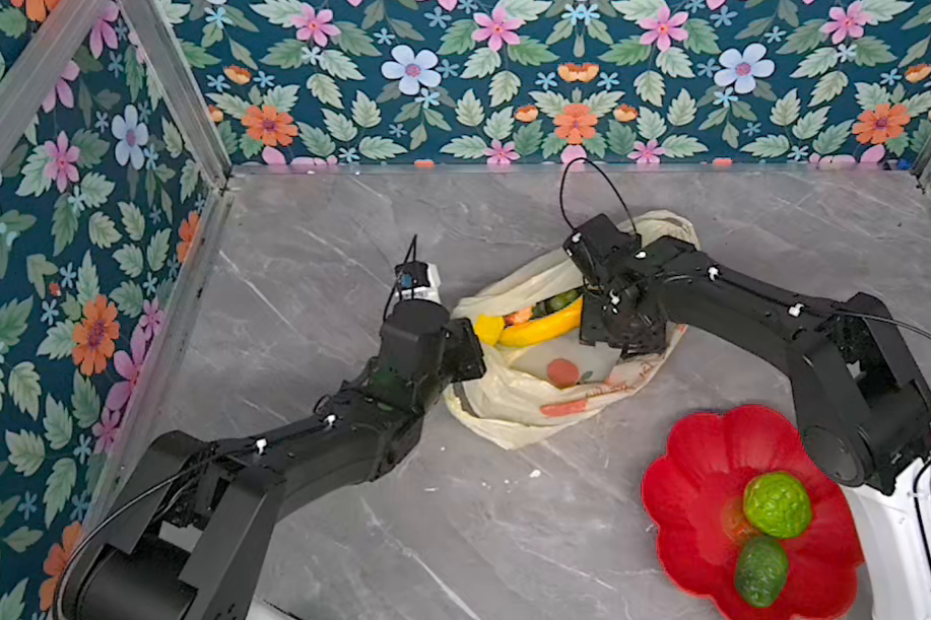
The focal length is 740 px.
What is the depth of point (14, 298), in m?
0.814
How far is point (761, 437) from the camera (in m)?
0.908
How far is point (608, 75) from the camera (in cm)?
113.8
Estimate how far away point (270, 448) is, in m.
0.529
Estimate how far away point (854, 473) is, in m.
0.571
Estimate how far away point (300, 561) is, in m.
0.852
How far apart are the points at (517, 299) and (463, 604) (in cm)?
35.2
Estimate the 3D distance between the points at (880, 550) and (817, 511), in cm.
24.3
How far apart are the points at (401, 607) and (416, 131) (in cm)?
70.6
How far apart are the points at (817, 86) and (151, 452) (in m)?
1.021
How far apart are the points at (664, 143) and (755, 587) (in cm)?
69.4
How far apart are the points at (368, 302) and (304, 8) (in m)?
0.422
